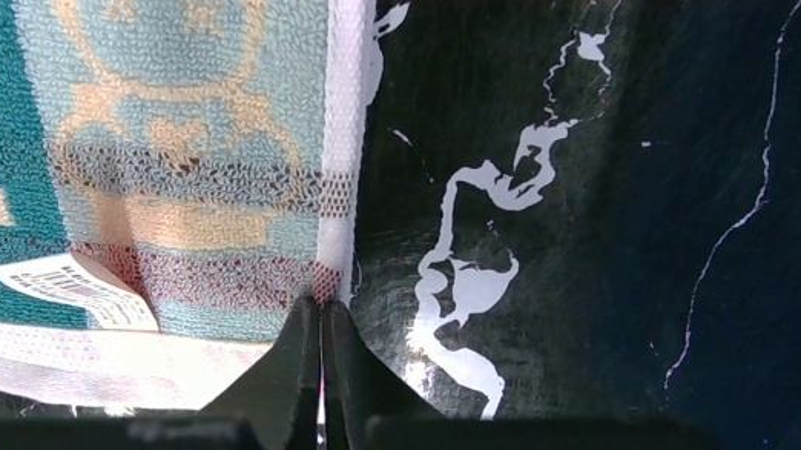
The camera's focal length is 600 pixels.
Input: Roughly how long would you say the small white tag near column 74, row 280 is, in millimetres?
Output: 35 mm
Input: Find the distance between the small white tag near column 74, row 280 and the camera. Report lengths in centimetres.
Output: 15 cm
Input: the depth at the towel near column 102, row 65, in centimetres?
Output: 12 cm
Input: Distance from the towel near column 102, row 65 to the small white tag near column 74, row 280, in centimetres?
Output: 6 cm
